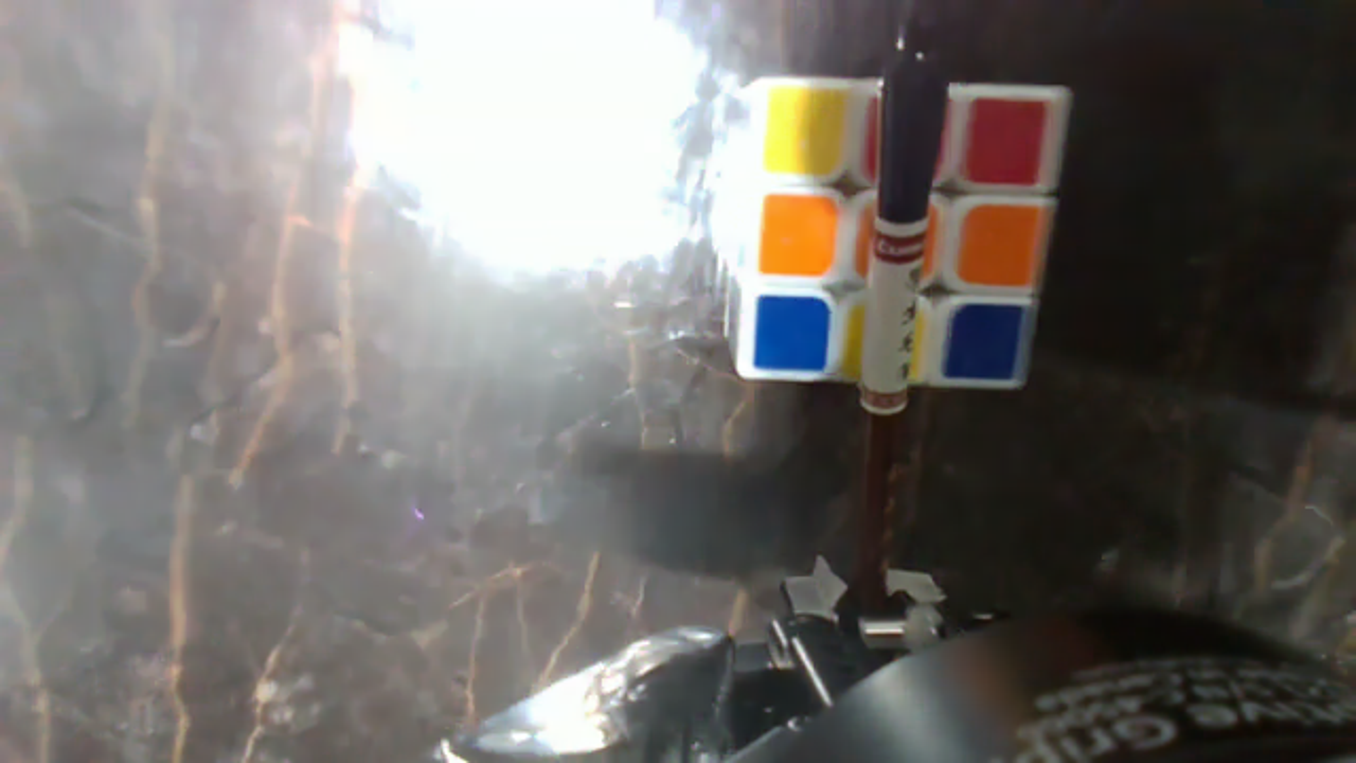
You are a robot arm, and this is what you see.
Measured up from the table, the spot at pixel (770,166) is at 5.6 centimeters.
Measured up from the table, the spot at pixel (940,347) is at 5.4 centimeters.
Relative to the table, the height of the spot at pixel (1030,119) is 5.5 centimeters.
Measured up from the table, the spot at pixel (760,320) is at 5.5 centimeters.
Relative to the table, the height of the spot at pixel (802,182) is 5.6 centimeters.
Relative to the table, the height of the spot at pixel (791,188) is 5.6 centimeters.
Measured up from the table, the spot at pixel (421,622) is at 0.0 centimeters.
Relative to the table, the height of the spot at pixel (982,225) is 5.5 centimeters.
